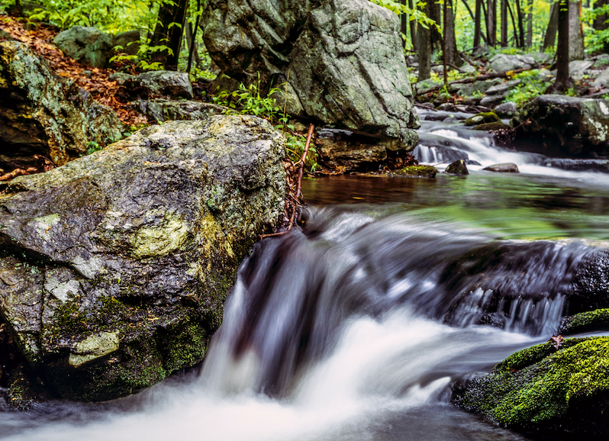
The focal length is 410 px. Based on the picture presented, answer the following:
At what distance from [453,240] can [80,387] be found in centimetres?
313

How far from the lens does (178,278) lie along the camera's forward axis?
2617mm

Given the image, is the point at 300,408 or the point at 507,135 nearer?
the point at 300,408

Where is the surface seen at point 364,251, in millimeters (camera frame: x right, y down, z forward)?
(588, 303, 4008)

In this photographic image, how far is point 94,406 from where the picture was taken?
8.30 ft

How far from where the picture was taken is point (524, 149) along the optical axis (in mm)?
10805

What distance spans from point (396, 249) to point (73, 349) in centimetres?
280

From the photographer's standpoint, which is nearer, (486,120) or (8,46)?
(8,46)

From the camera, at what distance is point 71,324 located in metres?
2.33

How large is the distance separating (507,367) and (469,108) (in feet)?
50.5

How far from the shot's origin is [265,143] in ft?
12.5

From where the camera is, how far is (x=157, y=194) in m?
2.86

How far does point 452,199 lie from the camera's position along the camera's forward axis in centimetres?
568

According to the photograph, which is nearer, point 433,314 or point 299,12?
point 433,314

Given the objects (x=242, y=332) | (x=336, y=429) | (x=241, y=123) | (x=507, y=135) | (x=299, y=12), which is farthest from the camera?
(x=507, y=135)

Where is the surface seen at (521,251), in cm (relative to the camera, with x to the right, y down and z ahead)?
(173, 25, 325)

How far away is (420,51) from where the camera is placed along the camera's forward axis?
59.8ft

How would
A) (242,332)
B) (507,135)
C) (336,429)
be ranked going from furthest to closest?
(507,135) → (242,332) → (336,429)

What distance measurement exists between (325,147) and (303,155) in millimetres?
2729

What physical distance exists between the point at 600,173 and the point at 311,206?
7759 millimetres

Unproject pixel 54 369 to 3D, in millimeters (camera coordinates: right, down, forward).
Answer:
(-1447, 864, 2365)

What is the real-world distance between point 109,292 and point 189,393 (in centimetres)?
92

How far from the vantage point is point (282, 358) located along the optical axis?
312 cm
